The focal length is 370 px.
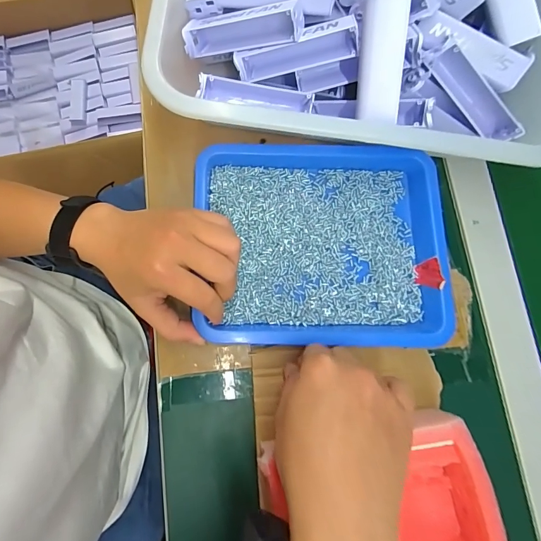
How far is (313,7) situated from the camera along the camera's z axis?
0.945 ft

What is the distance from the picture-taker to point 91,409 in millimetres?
343

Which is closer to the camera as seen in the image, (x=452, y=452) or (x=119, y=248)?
(x=119, y=248)

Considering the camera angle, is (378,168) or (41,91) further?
(41,91)

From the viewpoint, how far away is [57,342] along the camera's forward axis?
1.153ft

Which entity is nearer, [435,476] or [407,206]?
[435,476]

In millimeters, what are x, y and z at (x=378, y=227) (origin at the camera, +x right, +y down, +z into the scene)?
(97, -45, 367)

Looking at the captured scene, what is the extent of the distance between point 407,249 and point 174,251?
22.0 centimetres

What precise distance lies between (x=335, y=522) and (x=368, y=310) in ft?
0.569

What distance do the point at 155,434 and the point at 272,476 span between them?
25.7 centimetres

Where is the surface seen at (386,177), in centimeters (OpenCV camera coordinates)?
(10.9, -9.4, 37.3)

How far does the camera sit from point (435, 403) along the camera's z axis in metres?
0.362

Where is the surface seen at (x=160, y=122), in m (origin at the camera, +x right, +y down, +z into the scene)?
(-0.112, -0.153, 0.351)

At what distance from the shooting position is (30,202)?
31.3 centimetres

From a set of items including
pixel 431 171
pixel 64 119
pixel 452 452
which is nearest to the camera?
pixel 452 452

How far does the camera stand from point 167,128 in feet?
1.159

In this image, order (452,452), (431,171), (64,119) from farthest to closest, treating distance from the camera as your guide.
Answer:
(64,119), (431,171), (452,452)

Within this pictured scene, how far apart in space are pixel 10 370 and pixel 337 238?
0.299 meters

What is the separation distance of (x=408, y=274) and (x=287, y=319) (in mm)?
119

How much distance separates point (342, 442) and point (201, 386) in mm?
137

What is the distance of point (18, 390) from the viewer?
28.1 centimetres

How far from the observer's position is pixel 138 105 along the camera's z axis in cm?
71.7

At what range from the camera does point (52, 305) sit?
0.374 m
